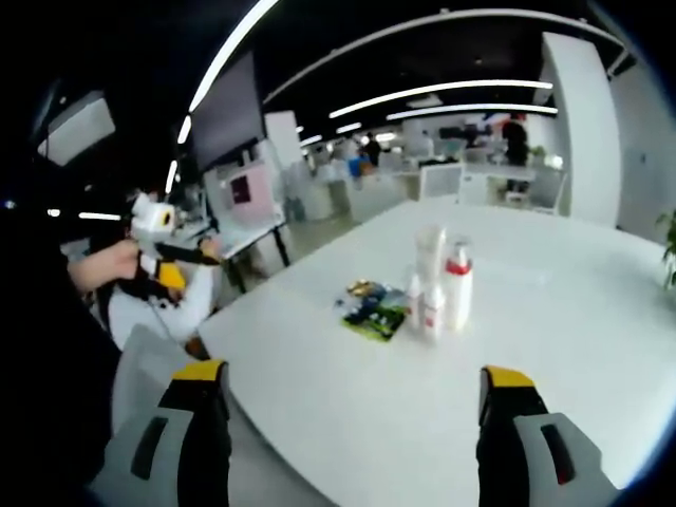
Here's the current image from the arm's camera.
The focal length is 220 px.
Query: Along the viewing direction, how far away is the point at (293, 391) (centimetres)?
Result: around 31 centimetres
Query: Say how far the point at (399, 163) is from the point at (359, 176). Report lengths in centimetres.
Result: around 141 centimetres
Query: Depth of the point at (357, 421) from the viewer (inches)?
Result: around 10 inches
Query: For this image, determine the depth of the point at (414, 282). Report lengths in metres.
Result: around 0.33 metres
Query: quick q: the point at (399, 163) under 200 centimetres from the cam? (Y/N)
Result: N
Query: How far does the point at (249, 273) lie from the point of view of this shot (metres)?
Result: around 2.20 metres
